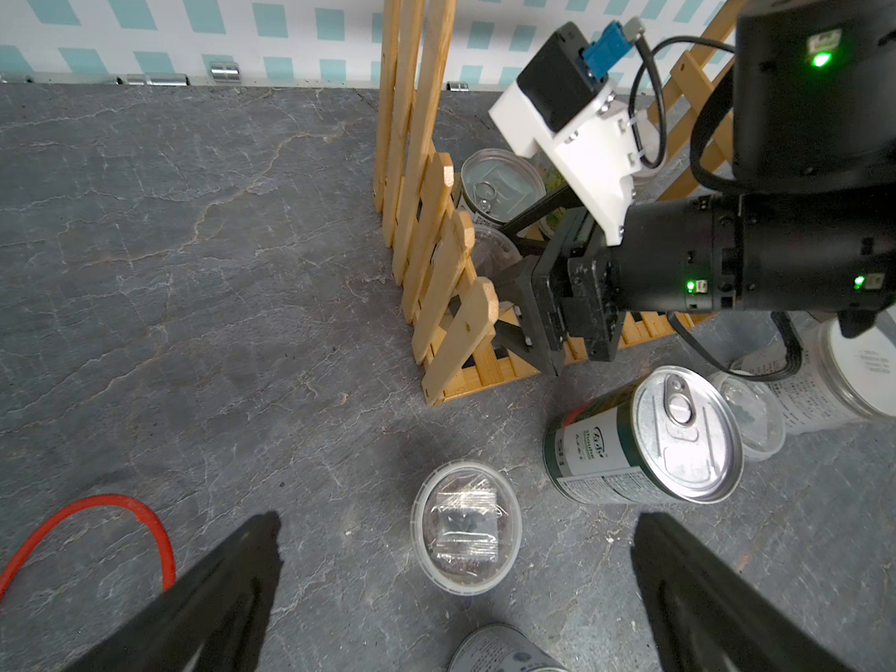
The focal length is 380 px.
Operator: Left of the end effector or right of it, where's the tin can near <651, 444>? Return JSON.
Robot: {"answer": "right"}
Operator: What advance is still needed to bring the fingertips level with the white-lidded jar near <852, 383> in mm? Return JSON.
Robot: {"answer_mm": 184}
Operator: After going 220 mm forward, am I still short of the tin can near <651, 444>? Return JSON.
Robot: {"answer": false}
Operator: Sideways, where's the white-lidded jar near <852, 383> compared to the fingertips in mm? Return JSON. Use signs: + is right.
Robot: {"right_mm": 318}
